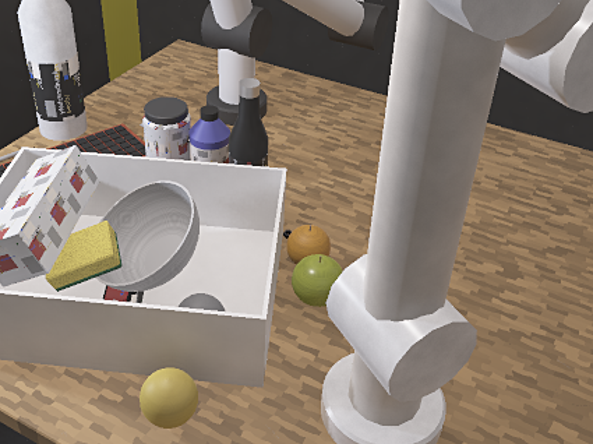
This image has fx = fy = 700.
estimated depth of the surface at column 123, row 367 (cm) = 86
the bowl located at column 152, row 235 or the ball located at column 169, row 398 farther away = bowl
real distance the ball located at column 169, row 398 to the box located at column 38, row 218 (cm) = 27
foreground pick, the bottle located at column 52, row 57 vs the surface at column 218, row 303 = surface at column 218, row 303
